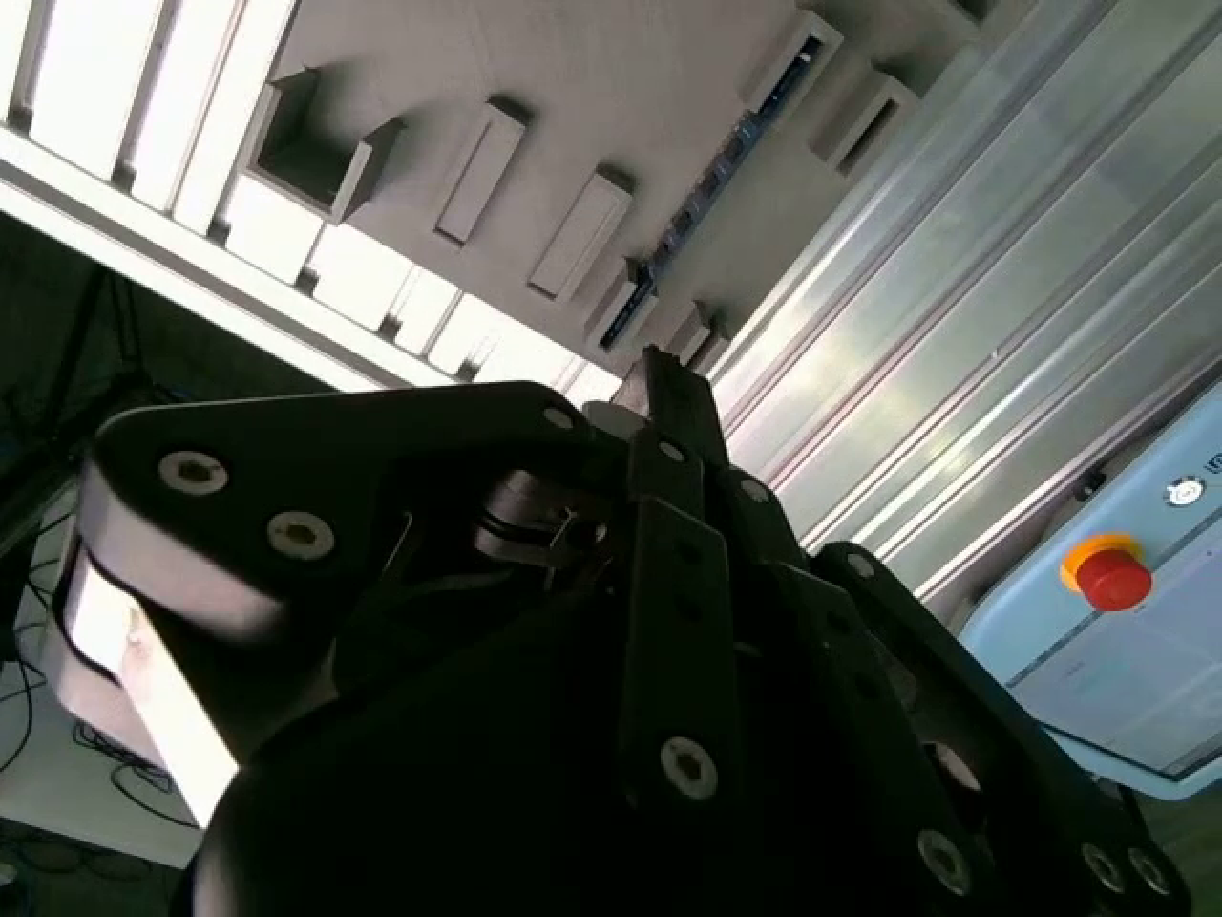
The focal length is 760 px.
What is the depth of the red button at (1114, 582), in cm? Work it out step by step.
Actual size: about 3.0 cm
Opposite edges: (1090, 558), (1137, 605)
Size in pixels = sqrt((1137 - 1090)^2 + (605 - 558)^2) = 66 px
Depth = focal length * actual size / size in pixels = 760 * 3.0 / 66 = 34.5 cm
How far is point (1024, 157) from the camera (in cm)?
29.6
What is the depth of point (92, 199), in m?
0.311
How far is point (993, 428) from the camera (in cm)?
36.3
